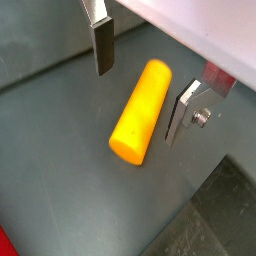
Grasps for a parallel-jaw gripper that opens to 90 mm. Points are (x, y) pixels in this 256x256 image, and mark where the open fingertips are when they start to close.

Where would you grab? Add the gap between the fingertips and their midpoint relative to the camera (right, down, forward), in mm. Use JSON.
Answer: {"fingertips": [[122, 101], [168, 121]], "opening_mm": 56, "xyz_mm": [22, -16, 177]}

